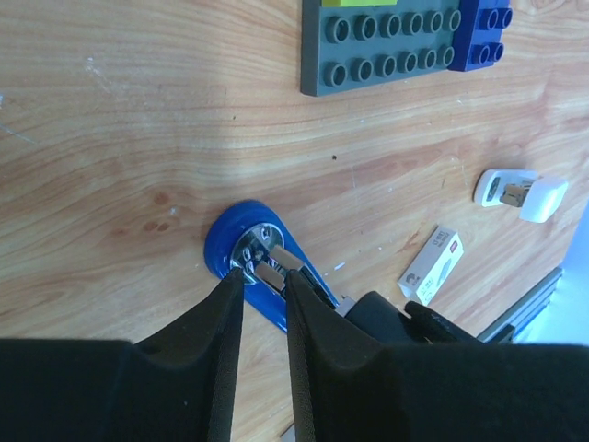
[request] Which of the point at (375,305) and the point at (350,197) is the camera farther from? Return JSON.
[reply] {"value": "point at (350,197)"}
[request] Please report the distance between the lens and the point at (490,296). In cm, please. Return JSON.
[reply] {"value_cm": 48}
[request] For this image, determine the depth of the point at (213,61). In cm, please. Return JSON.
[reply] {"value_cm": 13}
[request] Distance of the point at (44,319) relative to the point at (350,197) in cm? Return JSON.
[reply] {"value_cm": 15}
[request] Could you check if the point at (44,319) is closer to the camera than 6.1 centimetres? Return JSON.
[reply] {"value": false}
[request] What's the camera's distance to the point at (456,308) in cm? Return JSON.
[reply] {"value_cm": 41}
